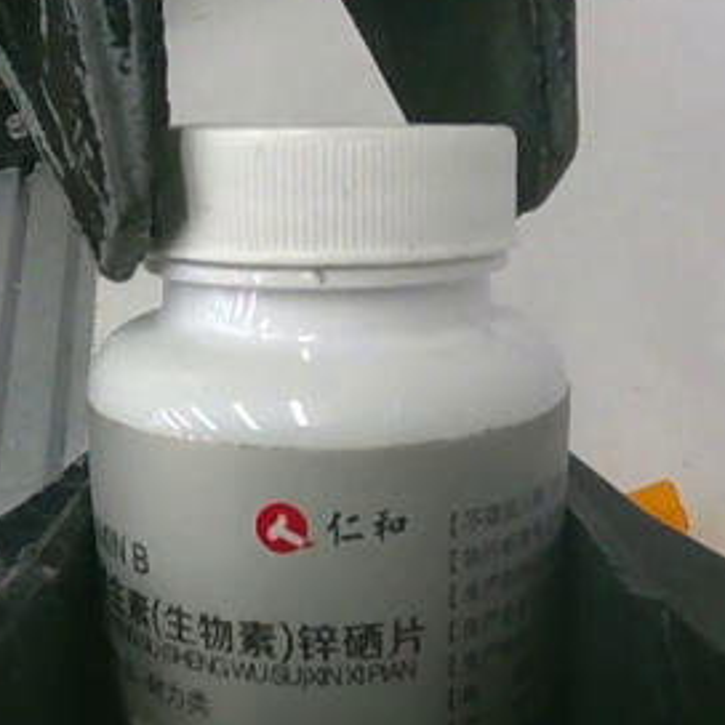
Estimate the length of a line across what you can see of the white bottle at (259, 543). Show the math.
True size: about 4.7 cm
Edges: (97, 543), (561, 543)
Apparent size = 561 - 97 = 464 px
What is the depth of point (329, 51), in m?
0.54
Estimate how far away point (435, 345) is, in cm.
9.5
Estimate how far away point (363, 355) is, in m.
0.09
